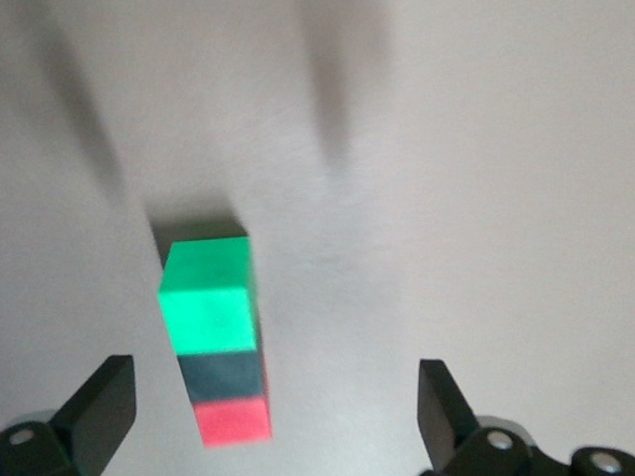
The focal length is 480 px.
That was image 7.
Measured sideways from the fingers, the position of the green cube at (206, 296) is 2.7cm left.
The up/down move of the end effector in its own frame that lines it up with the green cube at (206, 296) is 2.8cm up.
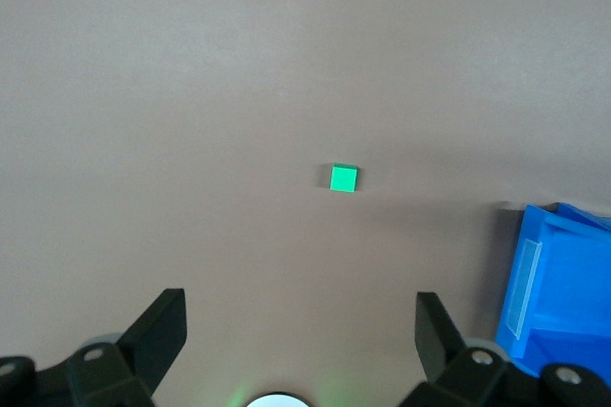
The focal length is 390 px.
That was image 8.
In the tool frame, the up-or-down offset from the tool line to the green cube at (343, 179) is 1.0cm up.
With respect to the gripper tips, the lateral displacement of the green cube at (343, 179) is 3.6cm right.
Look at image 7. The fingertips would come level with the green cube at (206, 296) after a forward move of 1.5cm.
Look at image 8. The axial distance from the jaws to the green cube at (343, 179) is 41.8cm.
